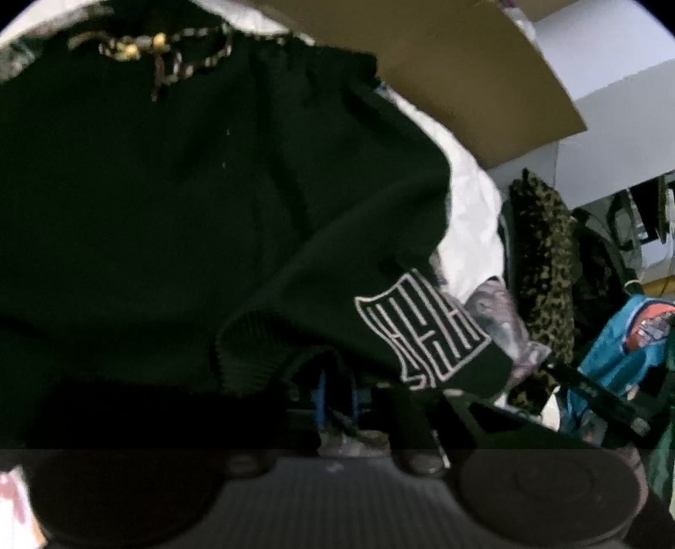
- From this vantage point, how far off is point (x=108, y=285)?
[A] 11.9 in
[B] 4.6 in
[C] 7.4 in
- [B]
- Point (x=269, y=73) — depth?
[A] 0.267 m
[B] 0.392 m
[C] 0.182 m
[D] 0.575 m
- [C]
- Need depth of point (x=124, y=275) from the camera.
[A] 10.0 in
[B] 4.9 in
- [B]
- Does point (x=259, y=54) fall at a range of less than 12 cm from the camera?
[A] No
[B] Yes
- [A]
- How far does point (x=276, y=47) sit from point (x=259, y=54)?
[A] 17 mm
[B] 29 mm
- [B]
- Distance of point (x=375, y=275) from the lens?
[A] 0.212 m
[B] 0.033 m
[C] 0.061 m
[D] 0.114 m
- [A]
